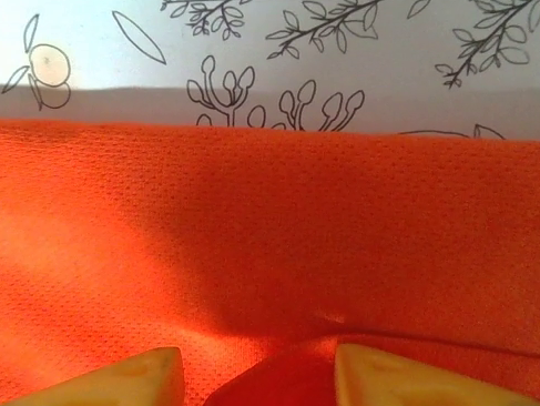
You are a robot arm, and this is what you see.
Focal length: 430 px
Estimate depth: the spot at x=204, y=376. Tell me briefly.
Looks like 10.1 cm.
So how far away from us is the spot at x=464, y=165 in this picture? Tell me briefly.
Its depth is about 8.0 cm.
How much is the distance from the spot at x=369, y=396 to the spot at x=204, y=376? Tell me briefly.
The distance is about 4.5 cm.
